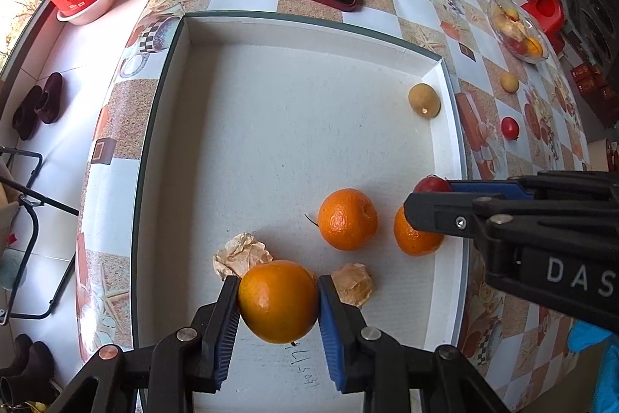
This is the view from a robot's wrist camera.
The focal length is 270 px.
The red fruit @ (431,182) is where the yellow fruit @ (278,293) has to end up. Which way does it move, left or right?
right
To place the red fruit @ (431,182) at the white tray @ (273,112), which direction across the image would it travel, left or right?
left
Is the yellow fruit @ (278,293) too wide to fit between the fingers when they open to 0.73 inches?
yes
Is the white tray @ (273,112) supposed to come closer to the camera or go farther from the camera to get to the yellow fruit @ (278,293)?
closer
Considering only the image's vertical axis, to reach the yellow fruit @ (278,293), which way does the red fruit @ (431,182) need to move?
down
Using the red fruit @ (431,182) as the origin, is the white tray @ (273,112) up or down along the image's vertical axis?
up
